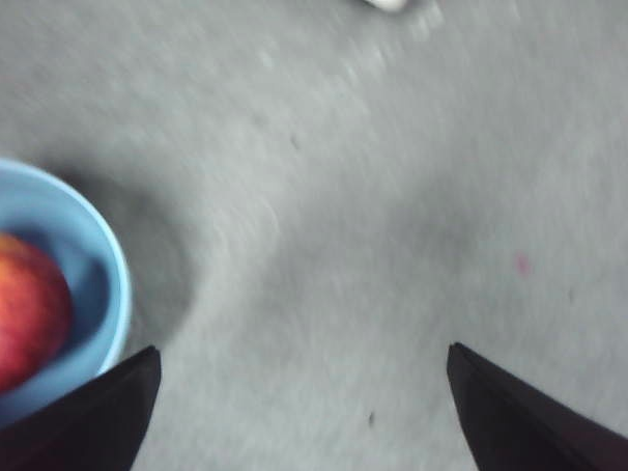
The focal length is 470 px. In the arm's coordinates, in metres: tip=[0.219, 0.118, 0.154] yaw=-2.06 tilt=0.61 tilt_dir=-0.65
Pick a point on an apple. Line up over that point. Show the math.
Apple: at (11, 312)
Going straight down, the gripper lands at: (275, 359)
Error right in the picture ≈ -0.104 m
Error up in the picture ≈ 0.015 m
Picture right, in the arm's axes = (cos(yaw), sin(yaw)) = (cos(-2.06), sin(-2.06)) = (-0.470, -0.883)
Picture up, in the arm's axes = (-sin(yaw), cos(yaw)) = (0.883, -0.470)
Move = error right · picture right + error up · picture up = -0.104 · (-0.470, -0.883) + 0.015 · (0.883, -0.470) = (0.062, 0.085) m
Target = tip + move = (0.219, 0.118) + (0.062, 0.085) = (0.281, 0.203) m
Length of the move = √(0.062² + 0.085²) = 0.105 m
Lined up to begin with (within 0.02 m)? 0.105 ≥ 0.02, so no
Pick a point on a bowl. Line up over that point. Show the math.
Bowl: at (80, 260)
Going straight down, the gripper lands at: (275, 359)
Error right in the picture ≈ -0.100 m
Error up in the picture ≈ 0.046 m
Picture right, in the arm's axes = (cos(yaw), sin(yaw)) = (cos(-2.06), sin(-2.06)) = (-0.470, -0.883)
Picture up, in the arm's axes = (-sin(yaw), cos(yaw)) = (0.883, -0.470)
Move = error right · picture right + error up · picture up = -0.100 · (-0.470, -0.883) + 0.046 · (0.883, -0.470) = (0.088, 0.067) m
Target = tip + move = (0.219, 0.118) + (0.088, 0.067) = (0.307, 0.185) m
Length of the move = √(0.088² + 0.067²) = 0.111 m
Lined up to begin with (within 0.02 m)? 0.111 ≥ 0.02, so no
